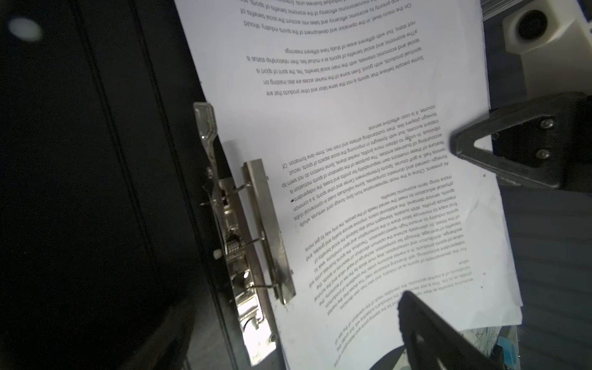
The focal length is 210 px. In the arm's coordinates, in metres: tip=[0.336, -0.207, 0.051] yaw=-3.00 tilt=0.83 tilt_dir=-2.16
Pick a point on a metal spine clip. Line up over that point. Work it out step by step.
Metal spine clip: at (245, 271)
Going straight down, the gripper lands at: (276, 294)
Offset right in the picture ≈ -0.008 m
Offset up in the picture ≈ 0.007 m
Picture right, in the arm's axes = (cos(yaw), sin(yaw)) = (cos(-3.00), sin(-3.00)) = (-0.990, -0.141)
Picture up, in the arm's axes = (-sin(yaw), cos(yaw)) = (0.141, -0.990)
Move = offset right × picture right + offset up × picture up = -0.008 × (-0.990, -0.141) + 0.007 × (0.141, -0.990) = (0.009, -0.006) m
New position = tip + move = (0.336, -0.207) + (0.009, -0.006) = (0.345, -0.213) m
Distance to move = √(0.009² + (-0.006)²) = 0.011 m
Lined up already (within 0.02 m)? 0.011 < 0.02, so yes
